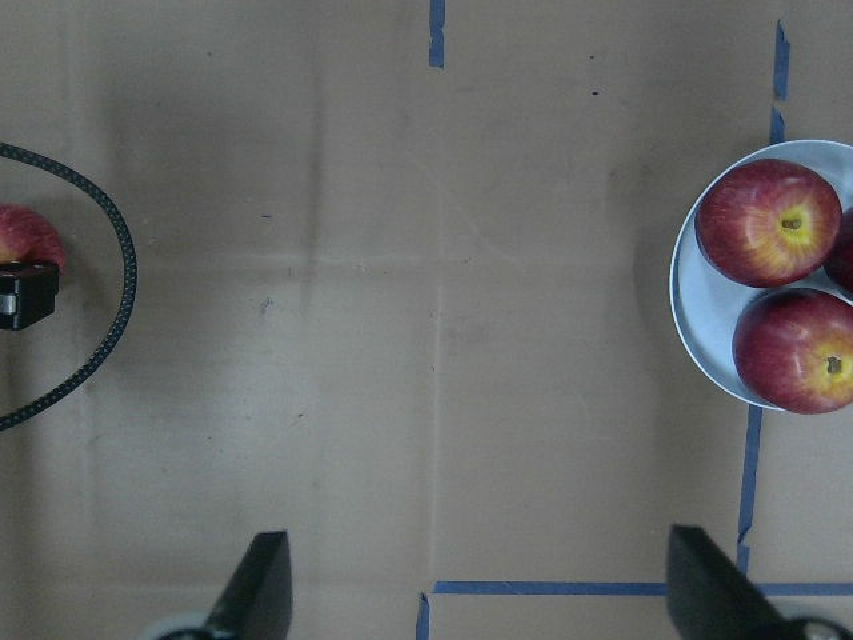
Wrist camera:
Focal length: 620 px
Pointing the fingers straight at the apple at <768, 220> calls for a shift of 184 millimetres right and 93 millimetres up.
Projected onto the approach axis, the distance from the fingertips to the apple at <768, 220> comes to 210 millimetres.
